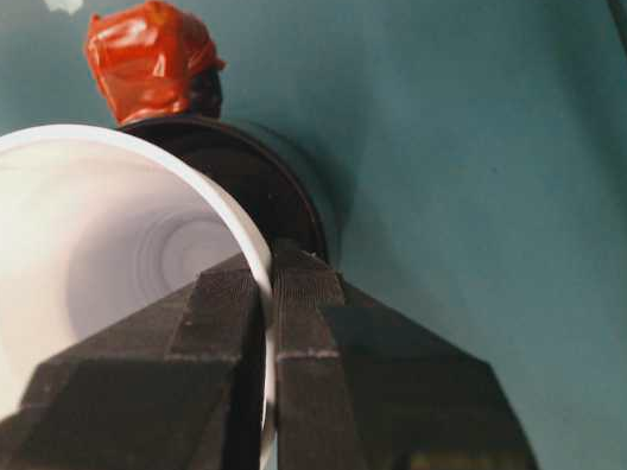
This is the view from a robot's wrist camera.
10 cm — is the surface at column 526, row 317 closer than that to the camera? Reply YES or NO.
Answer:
NO
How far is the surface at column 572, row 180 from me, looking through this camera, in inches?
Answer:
It's roughly 8.9 in from the lens.
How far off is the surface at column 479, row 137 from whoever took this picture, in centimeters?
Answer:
Somewhere near 22.6 cm.
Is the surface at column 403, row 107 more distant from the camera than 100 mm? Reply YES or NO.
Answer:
YES
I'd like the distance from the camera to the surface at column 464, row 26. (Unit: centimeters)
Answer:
I'd say 22.2 cm.
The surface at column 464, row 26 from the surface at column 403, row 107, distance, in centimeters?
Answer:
Approximately 3.0 cm.
